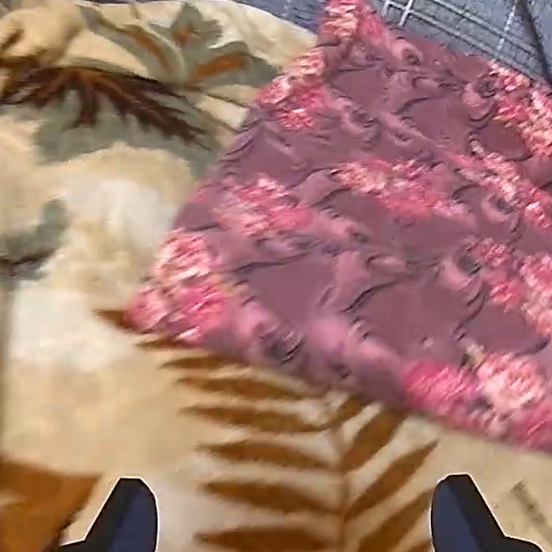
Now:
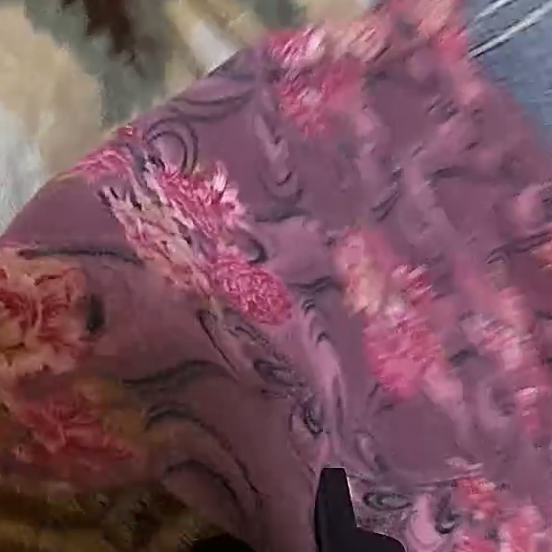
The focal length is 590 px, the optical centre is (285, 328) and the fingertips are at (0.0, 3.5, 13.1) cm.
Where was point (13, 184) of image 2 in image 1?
[166, 219]
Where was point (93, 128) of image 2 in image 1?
[191, 182]
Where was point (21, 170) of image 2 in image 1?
[166, 212]
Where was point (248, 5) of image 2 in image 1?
[242, 83]
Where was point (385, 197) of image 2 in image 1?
[369, 137]
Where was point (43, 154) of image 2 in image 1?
[173, 202]
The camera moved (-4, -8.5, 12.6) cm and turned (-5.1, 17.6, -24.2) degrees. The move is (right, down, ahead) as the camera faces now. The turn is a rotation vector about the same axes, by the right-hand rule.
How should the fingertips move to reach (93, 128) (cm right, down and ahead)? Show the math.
Match in image 1: (191, 182)
Lens distortion: too large to triangulate
Depth by eye ≈ 18.5 cm
Right of the camera ≈ -6.5 cm
Down from the camera ≈ -6.8 cm
From the fingertips = (right, down, depth) - fingertips = (-6.5, -6.8, 18.5) - (0.0, 3.5, 13.1) = (-6.5, -10.3, 5.4) cm
Between the fingers? no
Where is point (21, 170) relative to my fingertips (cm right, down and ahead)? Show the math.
Match in image 1: (166, 212)
Lens distortion: too large to triangulate
Depth by eye ≈ 16.4 cm
Right of the camera ≈ -8.1 cm
Down from the camera ≈ -4.9 cm
From the fingertips = (right, down, depth) - fingertips = (-8.1, -4.9, 16.4) - (0.0, 3.5, 13.1) = (-8.1, -8.4, 3.3) cm
Between the fingers? no
